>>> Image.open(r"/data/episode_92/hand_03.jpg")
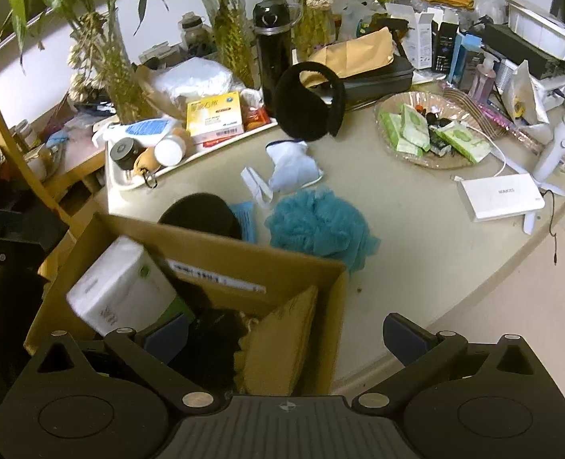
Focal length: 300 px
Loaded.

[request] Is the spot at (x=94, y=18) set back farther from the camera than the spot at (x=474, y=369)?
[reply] yes
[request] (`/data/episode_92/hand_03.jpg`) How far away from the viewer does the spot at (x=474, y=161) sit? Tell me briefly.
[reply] Maybe 426 millimetres.
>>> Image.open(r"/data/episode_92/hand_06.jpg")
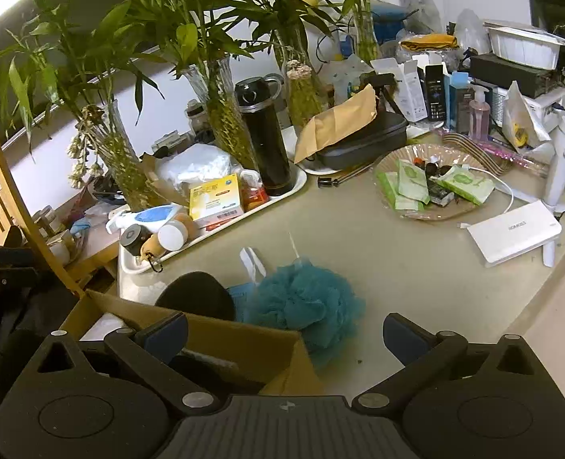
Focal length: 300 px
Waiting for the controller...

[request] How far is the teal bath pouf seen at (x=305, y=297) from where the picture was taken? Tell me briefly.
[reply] Estimated at 291 millimetres.
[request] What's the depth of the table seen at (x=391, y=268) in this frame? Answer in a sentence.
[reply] I'd estimate 395 millimetres.
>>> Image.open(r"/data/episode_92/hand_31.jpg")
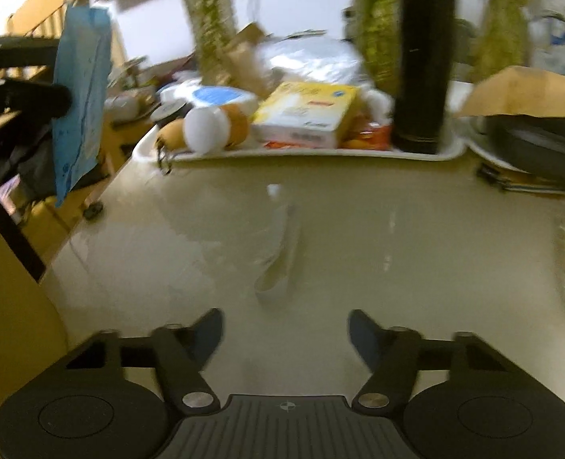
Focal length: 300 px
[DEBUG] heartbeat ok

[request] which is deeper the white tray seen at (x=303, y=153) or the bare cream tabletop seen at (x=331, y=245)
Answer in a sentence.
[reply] That would be the white tray.
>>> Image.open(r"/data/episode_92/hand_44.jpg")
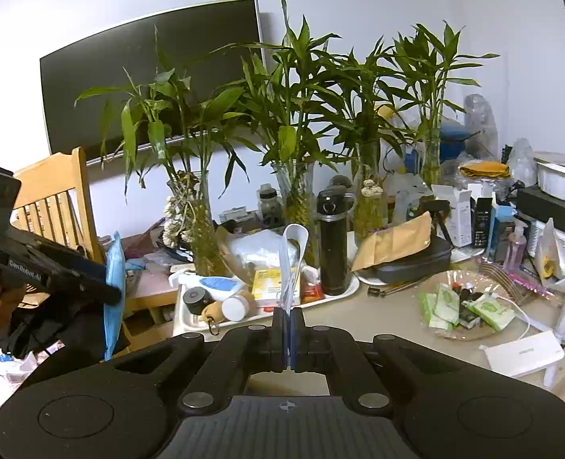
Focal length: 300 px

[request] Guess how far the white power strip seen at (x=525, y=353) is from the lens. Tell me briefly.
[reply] 347 millimetres.
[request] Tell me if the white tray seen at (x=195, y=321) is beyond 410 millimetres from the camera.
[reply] yes
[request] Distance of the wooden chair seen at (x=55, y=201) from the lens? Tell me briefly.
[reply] Approximately 663 millimetres.
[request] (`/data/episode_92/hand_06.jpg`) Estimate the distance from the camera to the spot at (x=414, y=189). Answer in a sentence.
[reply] I'd say 438 millimetres.
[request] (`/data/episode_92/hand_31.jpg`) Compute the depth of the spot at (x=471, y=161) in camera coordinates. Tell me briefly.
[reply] Around 271 millimetres.
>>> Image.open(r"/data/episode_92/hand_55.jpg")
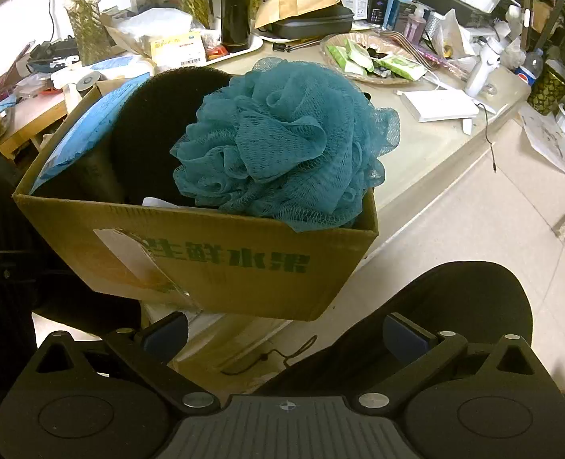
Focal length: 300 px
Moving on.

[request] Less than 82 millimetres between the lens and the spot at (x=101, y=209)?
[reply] no
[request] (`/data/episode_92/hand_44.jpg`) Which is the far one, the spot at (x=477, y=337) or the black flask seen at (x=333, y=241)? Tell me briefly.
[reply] the black flask seen at (x=333, y=241)
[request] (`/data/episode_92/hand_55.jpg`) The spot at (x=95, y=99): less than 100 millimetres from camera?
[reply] no
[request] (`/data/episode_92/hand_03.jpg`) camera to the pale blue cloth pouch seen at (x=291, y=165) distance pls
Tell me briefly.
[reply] Somewhere near 424 millimetres.
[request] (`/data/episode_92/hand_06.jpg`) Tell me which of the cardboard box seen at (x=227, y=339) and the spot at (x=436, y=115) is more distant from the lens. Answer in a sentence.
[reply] It would be the spot at (x=436, y=115).
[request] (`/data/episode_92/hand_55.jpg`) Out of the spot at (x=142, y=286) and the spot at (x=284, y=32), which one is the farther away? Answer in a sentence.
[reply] The spot at (x=284, y=32) is deeper.
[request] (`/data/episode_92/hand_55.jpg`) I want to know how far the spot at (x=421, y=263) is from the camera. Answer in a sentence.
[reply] Its depth is about 833 millimetres.
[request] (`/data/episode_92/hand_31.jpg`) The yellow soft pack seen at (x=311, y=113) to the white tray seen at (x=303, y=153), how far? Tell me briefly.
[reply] Estimated: 50 millimetres.
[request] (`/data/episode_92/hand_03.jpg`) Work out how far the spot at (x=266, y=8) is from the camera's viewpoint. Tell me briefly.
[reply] Looks like 378 millimetres.
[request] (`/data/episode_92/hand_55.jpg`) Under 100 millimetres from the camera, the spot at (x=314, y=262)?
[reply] no
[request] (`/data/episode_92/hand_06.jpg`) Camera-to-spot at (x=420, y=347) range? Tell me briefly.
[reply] 102 millimetres.
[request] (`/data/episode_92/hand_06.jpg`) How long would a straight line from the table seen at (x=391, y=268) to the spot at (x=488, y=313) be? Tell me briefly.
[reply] 152 millimetres
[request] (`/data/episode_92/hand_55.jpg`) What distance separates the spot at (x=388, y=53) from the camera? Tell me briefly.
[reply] 584 millimetres, roughly.
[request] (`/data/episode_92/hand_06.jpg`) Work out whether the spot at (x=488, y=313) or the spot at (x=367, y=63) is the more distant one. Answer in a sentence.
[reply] The spot at (x=367, y=63) sits farther back.
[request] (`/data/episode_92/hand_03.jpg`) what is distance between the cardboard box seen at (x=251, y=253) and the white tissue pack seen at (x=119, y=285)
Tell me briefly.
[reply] roughly 121 millimetres
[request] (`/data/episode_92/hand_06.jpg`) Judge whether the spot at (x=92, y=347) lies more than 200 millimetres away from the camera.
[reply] no
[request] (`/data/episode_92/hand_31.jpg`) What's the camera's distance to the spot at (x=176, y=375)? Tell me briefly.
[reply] 69 millimetres or so.
